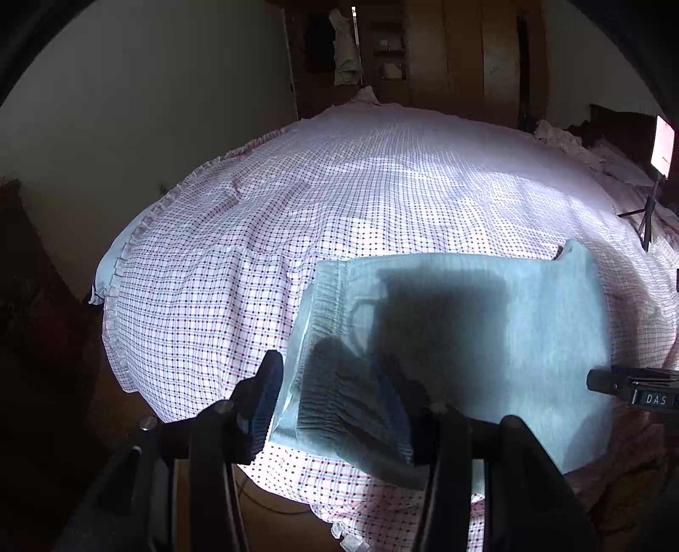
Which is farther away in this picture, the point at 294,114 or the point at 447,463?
the point at 294,114
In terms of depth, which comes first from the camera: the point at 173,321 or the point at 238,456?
the point at 238,456
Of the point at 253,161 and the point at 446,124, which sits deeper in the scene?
the point at 446,124
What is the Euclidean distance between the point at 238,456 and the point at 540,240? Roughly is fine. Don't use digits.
thirty-three centimetres
